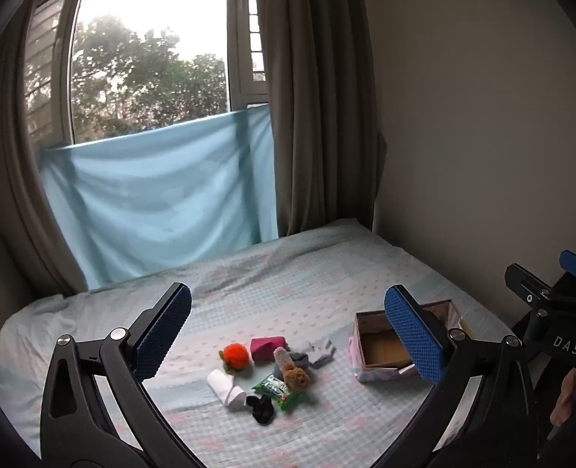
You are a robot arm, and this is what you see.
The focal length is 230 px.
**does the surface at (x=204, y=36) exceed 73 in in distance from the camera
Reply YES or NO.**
NO

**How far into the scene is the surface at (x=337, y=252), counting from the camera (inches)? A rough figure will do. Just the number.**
38

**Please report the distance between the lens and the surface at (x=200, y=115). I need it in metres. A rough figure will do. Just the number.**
0.93

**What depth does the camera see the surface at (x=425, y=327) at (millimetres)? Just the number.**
77

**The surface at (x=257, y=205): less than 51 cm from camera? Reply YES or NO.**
NO

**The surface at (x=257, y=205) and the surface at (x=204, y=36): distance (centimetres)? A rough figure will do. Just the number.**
96

